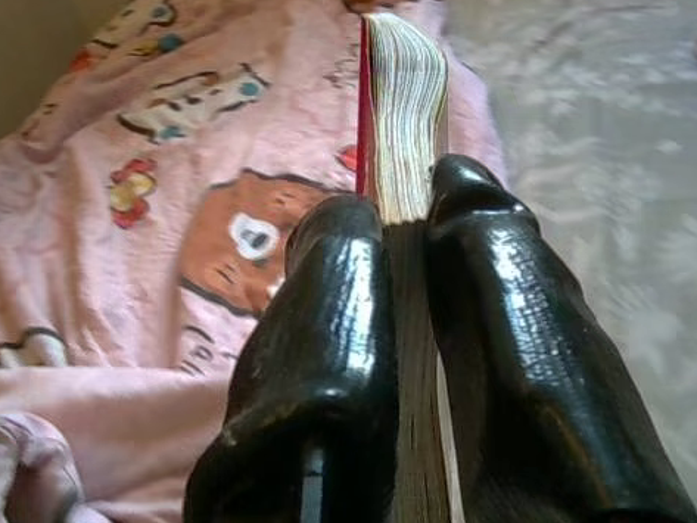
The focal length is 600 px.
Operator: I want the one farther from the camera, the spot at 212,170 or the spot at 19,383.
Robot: The spot at 212,170
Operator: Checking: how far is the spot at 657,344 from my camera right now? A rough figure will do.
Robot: 44 centimetres
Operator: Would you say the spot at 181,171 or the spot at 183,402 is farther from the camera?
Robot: The spot at 181,171
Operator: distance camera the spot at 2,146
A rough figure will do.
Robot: 83 centimetres
